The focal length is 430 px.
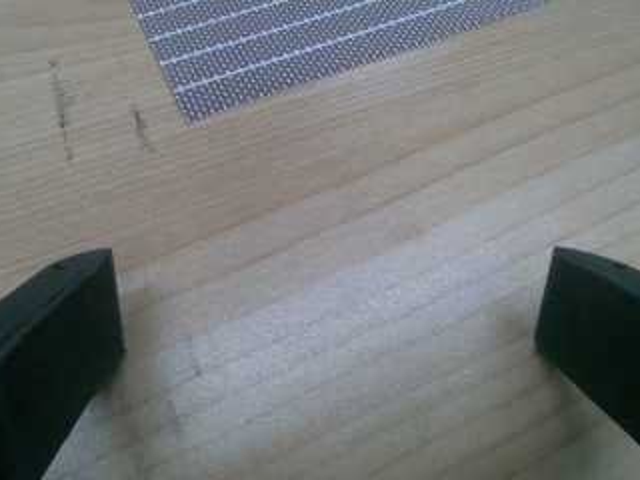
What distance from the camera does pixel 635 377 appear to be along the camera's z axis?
0.07 m

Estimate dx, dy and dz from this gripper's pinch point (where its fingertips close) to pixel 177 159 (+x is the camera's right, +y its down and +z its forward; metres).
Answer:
(-0.040, -0.029, 0.005)

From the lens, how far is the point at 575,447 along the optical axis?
9.4cm

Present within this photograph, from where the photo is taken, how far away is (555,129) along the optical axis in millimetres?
131

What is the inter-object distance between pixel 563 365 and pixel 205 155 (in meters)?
0.10

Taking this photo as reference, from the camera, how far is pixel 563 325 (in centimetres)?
8.5

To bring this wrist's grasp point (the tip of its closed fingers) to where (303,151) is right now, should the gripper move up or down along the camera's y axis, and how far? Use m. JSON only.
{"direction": "up", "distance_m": 0.031}

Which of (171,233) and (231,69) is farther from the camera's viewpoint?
(231,69)

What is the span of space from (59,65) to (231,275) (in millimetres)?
93

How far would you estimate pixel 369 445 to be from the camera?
0.298 feet

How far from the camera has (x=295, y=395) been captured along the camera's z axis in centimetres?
9.4

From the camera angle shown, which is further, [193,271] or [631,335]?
[193,271]

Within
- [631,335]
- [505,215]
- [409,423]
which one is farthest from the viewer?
[505,215]

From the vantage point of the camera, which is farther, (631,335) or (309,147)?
(309,147)

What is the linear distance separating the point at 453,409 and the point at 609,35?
0.13 meters

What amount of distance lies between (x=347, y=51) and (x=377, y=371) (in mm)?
99

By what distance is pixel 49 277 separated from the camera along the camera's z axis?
68 mm

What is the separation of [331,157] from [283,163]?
0.01 meters

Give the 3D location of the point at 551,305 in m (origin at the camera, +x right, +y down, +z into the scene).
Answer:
(0.044, 0.012, 0.087)

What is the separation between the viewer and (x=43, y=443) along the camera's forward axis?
0.06 metres

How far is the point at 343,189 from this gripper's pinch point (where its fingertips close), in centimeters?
2.1

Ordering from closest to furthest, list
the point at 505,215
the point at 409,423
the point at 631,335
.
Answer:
the point at 631,335
the point at 409,423
the point at 505,215

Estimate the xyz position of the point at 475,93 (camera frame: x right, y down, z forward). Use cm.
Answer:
(4.6, -4.5, 13.5)

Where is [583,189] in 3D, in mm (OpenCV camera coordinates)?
(70, -14, 123)

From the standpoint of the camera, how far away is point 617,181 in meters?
0.12

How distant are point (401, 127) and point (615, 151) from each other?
60 millimetres

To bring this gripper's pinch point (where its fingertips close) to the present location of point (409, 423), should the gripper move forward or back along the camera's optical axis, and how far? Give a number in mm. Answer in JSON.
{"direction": "back", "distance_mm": 20}
